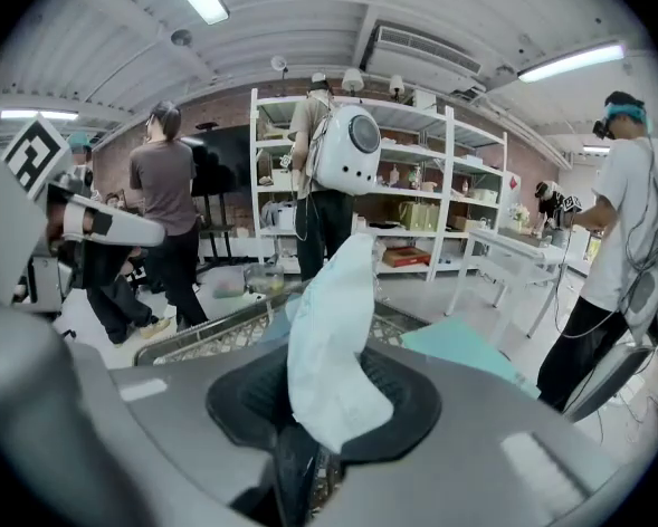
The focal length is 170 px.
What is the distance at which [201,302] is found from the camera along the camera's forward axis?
55.99 inches

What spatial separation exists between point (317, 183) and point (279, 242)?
1.565 m

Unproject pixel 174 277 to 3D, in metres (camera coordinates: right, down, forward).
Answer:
(-0.872, 0.088, 0.755)

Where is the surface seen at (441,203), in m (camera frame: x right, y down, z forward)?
(1.190, -0.620, 1.516)

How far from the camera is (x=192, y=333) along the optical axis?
1.075 ft

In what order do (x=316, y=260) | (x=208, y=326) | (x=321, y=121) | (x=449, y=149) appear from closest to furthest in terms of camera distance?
(x=208, y=326)
(x=321, y=121)
(x=316, y=260)
(x=449, y=149)

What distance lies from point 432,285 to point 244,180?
2.391 metres

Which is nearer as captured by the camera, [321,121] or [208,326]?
[208,326]

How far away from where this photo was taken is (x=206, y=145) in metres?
1.321

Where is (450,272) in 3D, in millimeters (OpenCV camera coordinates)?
(1681, 145, 2035)

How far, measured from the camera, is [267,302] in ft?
1.537

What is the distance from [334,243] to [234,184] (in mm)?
1341

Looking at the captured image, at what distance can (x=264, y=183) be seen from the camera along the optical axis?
1426mm

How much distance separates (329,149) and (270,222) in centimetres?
101.3

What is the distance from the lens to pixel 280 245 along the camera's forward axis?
2.259 m

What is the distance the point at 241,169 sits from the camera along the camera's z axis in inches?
58.04

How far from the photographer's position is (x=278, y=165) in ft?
5.987

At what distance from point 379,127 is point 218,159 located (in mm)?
1906

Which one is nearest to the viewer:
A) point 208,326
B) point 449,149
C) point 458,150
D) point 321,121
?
point 208,326

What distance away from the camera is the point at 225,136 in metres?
1.312

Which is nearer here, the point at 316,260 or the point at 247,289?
the point at 316,260

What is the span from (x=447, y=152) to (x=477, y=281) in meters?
1.637

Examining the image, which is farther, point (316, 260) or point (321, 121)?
point (316, 260)
